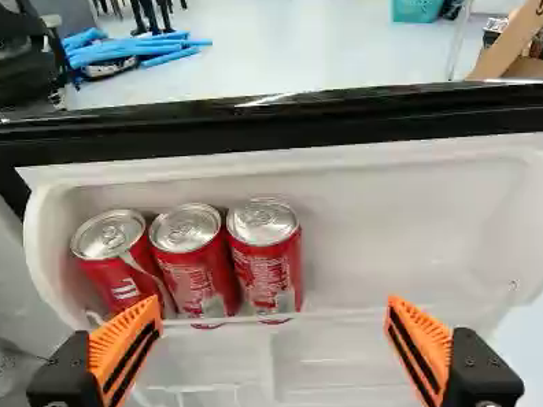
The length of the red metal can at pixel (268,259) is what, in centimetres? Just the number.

9.1

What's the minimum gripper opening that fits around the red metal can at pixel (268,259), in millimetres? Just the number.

51

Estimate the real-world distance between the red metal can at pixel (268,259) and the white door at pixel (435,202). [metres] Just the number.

0.148

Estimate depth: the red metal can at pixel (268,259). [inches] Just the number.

9.1

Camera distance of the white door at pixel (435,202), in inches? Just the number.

10.5

